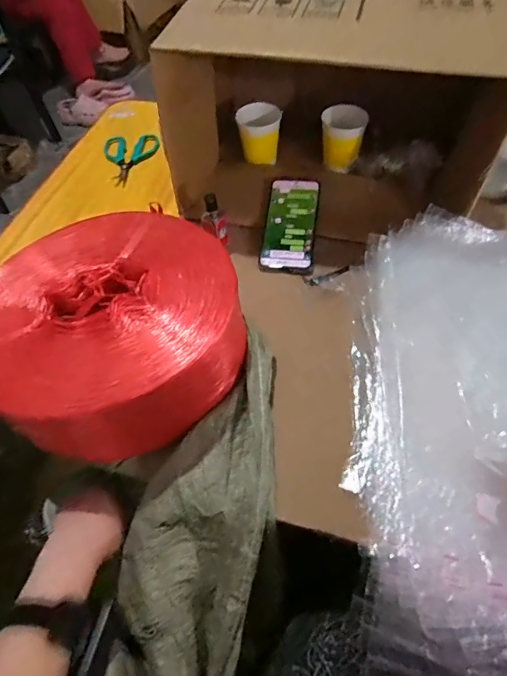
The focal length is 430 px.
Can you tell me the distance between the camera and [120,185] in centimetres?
78.3

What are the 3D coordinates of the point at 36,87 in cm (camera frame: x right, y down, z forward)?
(-111.8, -129.3, 224.1)

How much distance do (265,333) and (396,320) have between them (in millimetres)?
187

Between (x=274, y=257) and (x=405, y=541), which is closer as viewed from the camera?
(x=405, y=541)

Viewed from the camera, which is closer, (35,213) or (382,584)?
(382,584)

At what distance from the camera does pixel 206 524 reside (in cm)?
44.7

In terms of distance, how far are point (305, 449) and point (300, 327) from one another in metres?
0.17

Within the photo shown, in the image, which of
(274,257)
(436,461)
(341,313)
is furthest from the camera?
(274,257)

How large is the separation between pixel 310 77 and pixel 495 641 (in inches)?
29.37

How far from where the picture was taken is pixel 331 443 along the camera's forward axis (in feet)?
1.94

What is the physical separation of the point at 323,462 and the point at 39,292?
16.24 inches

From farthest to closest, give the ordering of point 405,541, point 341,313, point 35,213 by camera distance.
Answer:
point 35,213 > point 341,313 > point 405,541

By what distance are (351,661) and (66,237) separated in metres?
0.56

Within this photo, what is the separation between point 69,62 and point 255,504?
2735 mm

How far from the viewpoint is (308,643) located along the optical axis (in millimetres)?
502

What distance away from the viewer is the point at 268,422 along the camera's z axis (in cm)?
47.2

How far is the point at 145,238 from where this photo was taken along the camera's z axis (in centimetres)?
49.8

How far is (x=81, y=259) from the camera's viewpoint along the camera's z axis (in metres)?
0.49

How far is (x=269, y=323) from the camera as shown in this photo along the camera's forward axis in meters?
0.61

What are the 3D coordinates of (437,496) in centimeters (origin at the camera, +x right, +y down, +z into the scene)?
(17.1, 14.7, 40.4)

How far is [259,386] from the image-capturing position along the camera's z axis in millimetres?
483

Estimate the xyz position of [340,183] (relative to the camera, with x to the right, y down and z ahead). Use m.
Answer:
(0.146, -0.261, 0.735)

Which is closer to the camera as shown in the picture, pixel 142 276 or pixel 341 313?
pixel 142 276
